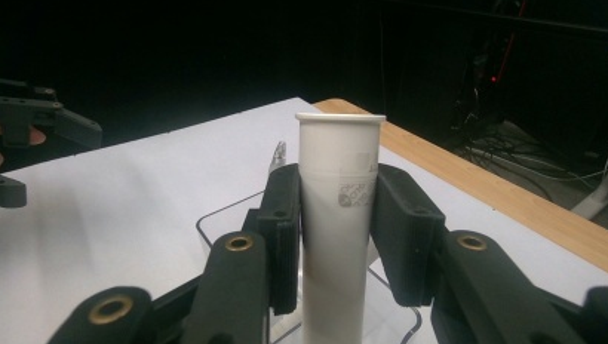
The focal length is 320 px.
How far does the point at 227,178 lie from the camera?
40.8 cm

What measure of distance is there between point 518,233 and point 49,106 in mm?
467

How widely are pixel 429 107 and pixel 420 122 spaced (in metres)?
0.086

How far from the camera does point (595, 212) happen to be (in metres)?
1.351

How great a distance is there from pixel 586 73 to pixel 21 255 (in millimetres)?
1893

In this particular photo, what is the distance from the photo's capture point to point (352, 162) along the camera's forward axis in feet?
0.292

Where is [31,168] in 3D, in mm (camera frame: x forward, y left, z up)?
(416, 355, 5)

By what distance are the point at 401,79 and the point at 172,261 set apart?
1.472 meters

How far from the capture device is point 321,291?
95 mm

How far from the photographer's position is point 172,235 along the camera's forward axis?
0.327 meters

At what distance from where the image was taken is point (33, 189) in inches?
15.05

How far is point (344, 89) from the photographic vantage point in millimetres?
1397

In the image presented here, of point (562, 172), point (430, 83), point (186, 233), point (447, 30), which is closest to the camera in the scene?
point (186, 233)

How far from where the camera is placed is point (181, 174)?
0.414 metres

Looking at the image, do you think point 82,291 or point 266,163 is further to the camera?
point 266,163

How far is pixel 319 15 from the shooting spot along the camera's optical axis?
1.142 m

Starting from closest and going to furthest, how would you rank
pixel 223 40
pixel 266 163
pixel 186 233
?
pixel 186 233
pixel 266 163
pixel 223 40

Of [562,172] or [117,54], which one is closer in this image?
[117,54]

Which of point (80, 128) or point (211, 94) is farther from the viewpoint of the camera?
point (211, 94)

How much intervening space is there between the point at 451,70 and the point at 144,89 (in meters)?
1.257

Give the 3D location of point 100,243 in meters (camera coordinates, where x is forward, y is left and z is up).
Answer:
(0.316, 0.201, -0.071)

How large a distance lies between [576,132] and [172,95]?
1.691 m

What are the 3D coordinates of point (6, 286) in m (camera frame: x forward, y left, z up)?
(0.275, 0.256, -0.099)
